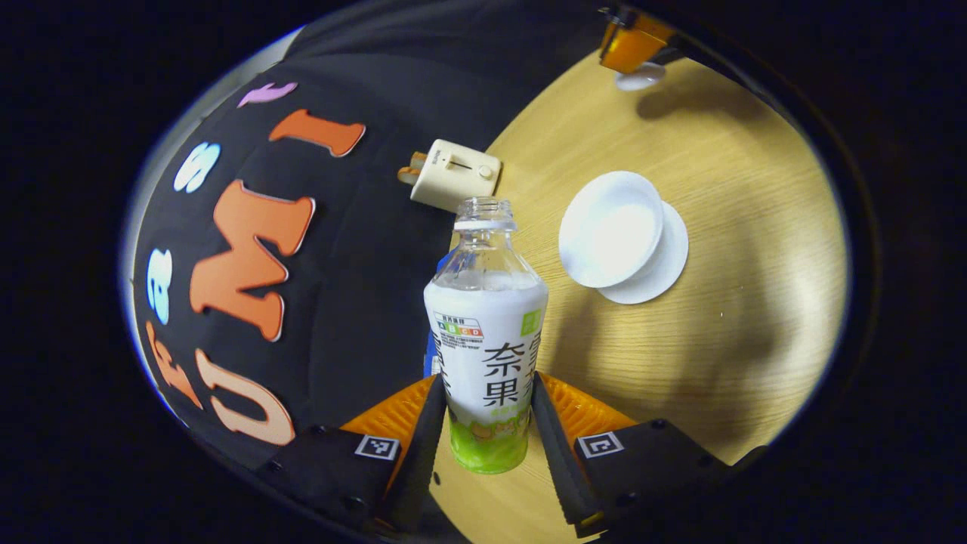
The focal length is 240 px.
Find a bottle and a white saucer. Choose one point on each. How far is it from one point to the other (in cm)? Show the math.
Bottle: at (485, 293), depth ≈ 9.1 cm
White saucer: at (653, 280), depth ≈ 15.9 cm
Offset across the image ≈ 13.5 cm
Depth offset = 15.9 - 9.1 = 6.8 cm
Distance = √(offset across the image² + depth offset²) = √(13.5² + 6.8²) = 15.1 cm
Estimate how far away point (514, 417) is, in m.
0.112
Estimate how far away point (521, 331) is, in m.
0.096
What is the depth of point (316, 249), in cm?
48.2
